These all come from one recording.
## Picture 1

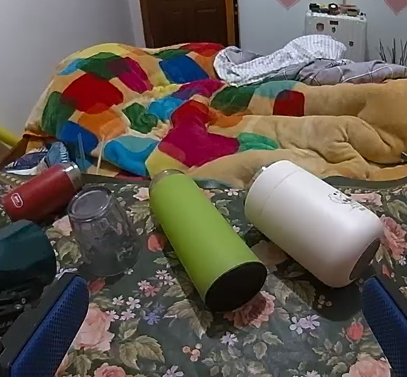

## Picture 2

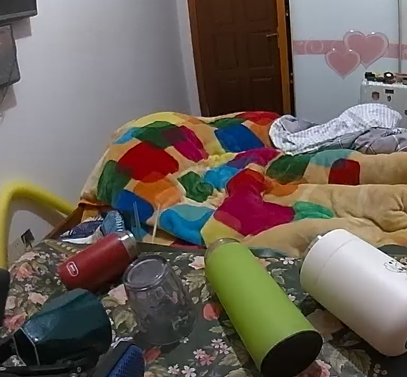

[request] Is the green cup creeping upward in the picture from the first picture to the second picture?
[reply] No
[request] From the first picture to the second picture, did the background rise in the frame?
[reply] No
